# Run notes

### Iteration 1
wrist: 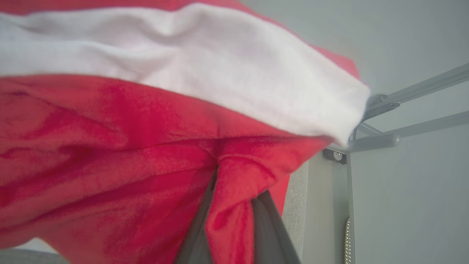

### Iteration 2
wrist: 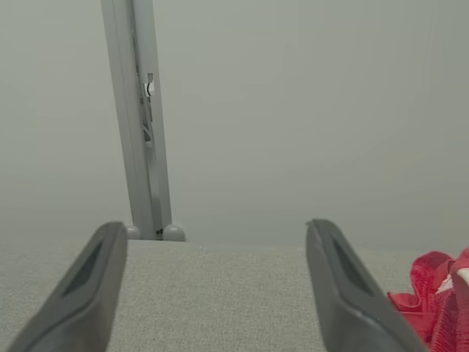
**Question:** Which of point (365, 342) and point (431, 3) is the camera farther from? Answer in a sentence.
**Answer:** My answer is point (431, 3).

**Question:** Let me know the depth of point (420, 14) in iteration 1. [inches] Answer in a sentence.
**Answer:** It's 13.1in away.

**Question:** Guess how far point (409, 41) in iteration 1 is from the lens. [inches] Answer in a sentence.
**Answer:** The camera is 14.8in from point (409, 41) in iteration 1.

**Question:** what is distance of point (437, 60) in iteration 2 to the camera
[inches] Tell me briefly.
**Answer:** About 24.7in.

